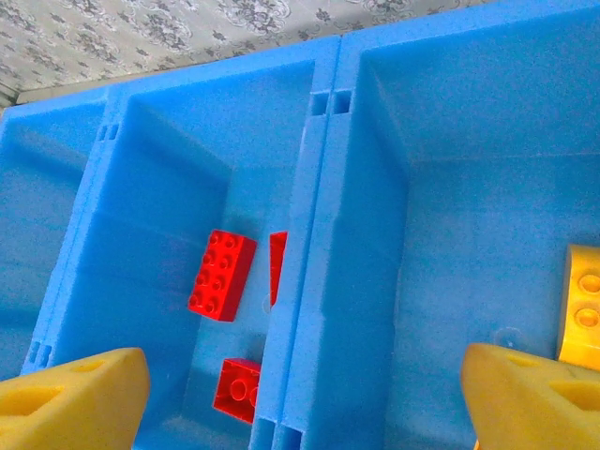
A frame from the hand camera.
- the point at (230, 278) distance from lens: 27 cm
- the point at (371, 22) distance from lens: 31 cm
- the point at (143, 93) distance from lens: 22 cm
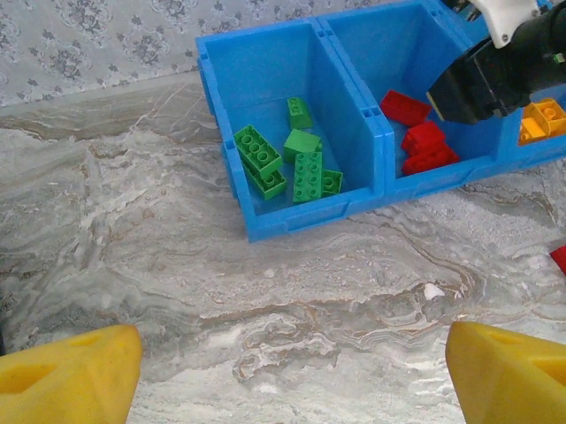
- the point at (402, 390) distance from lens: 33 cm
- the point at (494, 37) distance from lens: 28 cm
- the point at (88, 63) distance from lens: 51 cm
